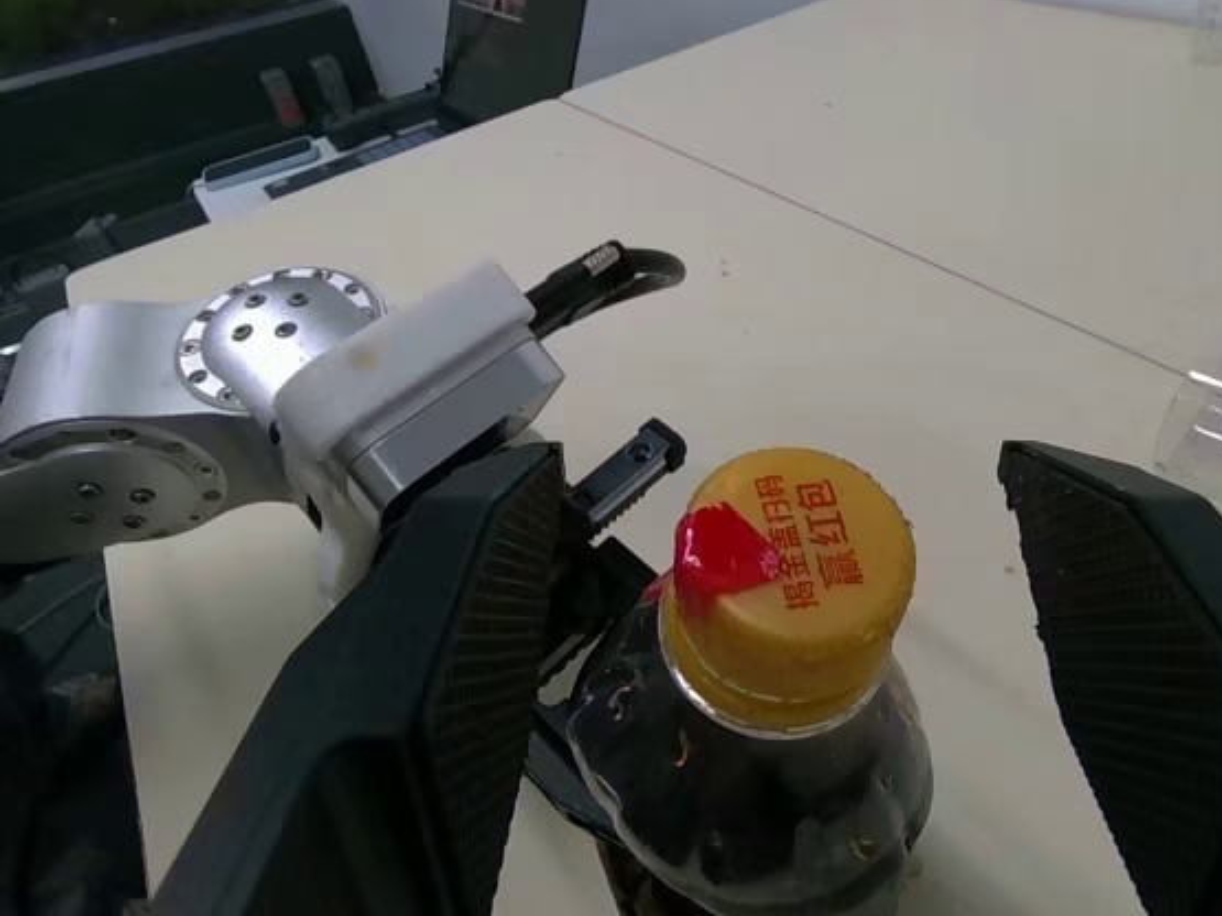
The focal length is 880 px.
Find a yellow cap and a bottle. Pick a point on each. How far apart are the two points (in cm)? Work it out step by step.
Yellow cap: at (780, 652), depth ≈ 9.6 cm
Bottle: at (745, 734), depth ≈ 11.3 cm
Gap across the image ≈ 1.6 cm
Depth gap = 11.3 - 9.6 = 1.7 cm
Straight-line distance = √(gap across the image² + depth gap²) = √(1.6² + 1.7²) = 2.3 cm
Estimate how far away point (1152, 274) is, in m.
0.408
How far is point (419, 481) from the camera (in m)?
0.159
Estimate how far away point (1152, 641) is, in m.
0.072
